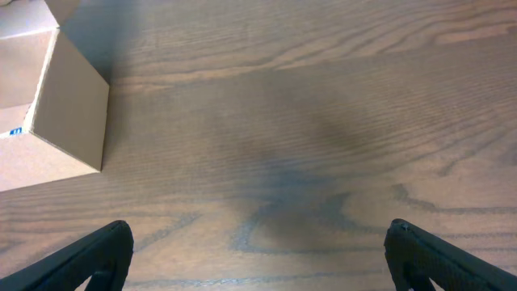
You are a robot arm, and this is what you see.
How far do you have to raise or lower the gripper, in its own frame, to point straight at the box @ x=54, y=89? Report lengths in cm. Answer: 1.5 centimeters up
What is the lateral distance, with direction, from the gripper tips to the box @ x=54, y=89? Report lengths in cm. Answer: 19.9 centimeters left
What's the camera's distance to the box @ x=54, y=89? Report lengths in cm. Answer: 25.5 centimeters
